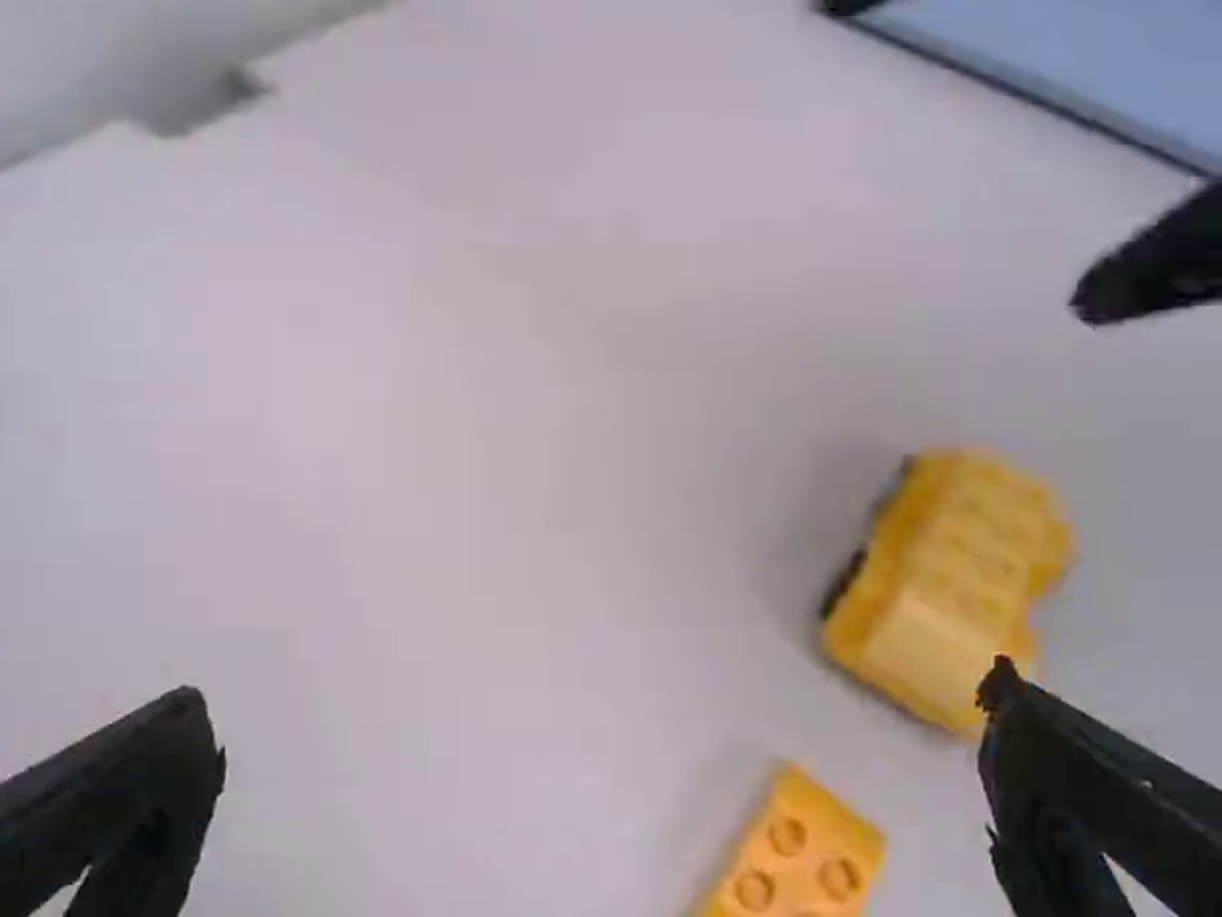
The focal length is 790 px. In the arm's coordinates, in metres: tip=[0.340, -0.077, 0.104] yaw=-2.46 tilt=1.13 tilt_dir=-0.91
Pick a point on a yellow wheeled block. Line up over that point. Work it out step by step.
Yellow wheeled block: at (951, 586)
Where the gripper would land: (575, 912)
Error right in the picture ≈ 0.111 m
Error up in the picture ≈ 0.080 m
Picture right, in the arm's axes = (cos(yaw), sin(yaw)) = (cos(-2.46), sin(-2.46)) = (-0.777, -0.630)
Picture up, in the arm's axes = (-sin(yaw), cos(yaw)) = (0.630, -0.777)
Move = error right · picture right + error up · picture up = 0.111 · (-0.777, -0.630) + 0.080 · (0.630, -0.777) = (-0.036, -0.132) m
Goal = tip + move = (0.340, -0.077) + (-0.036, -0.132) = (0.304, -0.209) m
Distance to move = √((-0.036)² + (-0.132)²) = 0.137 m
Lined up to begin with (within 0.02 m)? 0.137 ≥ 0.02, so no
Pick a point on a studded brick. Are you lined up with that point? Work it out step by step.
Studded brick: at (800, 863)
Where the gripper would land: (575, 912)
Error right in the picture ≈ 0.058 m
Error up in the picture ≈ 0.008 m
Picture right, in the arm's axes = (cos(yaw), sin(yaw)) = (cos(-2.46), sin(-2.46)) = (-0.777, -0.630)
Picture up, in the arm's axes = (-sin(yaw), cos(yaw)) = (0.630, -0.777)
Move = error right · picture right + error up · picture up = 0.058 · (-0.777, -0.630) + 0.008 · (0.630, -0.777) = (-0.040, -0.043) m
Goal = tip + move = (0.340, -0.077) + (-0.040, -0.043) = (0.300, -0.120) m
Distance to move = √((-0.040)² + (-0.043)²) = 0.059 m
Lined up (within 0.02 m)? 0.059 ≥ 0.02, so no
